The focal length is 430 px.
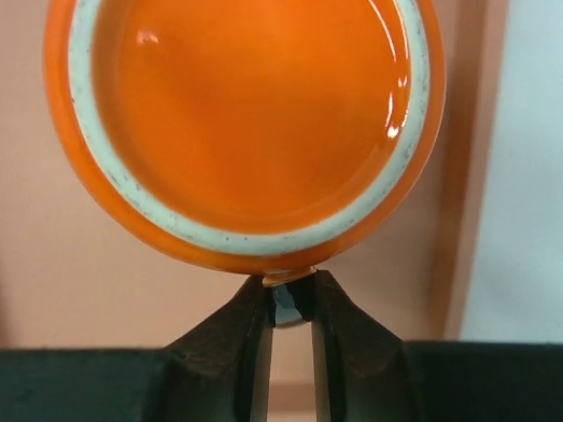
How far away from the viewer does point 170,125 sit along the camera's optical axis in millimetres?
104

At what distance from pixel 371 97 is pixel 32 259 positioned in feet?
0.58

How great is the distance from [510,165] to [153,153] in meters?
0.16

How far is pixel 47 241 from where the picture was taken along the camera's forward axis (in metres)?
0.20

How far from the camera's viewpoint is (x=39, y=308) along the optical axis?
21.0 cm

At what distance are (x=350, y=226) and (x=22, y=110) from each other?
155 mm

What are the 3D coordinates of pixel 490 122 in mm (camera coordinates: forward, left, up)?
(182, -91, 39)

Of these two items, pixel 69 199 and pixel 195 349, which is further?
pixel 69 199

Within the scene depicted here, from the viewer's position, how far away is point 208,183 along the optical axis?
105mm

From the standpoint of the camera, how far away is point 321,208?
0.10m

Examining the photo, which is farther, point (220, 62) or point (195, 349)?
point (220, 62)

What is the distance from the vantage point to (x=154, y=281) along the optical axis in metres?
0.20

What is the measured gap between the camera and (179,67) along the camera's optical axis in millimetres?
103

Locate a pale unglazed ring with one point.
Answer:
(245,109)

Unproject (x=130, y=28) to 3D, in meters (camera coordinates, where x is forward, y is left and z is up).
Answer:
(0.100, 0.035, 0.042)

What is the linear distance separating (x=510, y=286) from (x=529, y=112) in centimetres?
8.6

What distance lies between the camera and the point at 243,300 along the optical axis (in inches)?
4.24
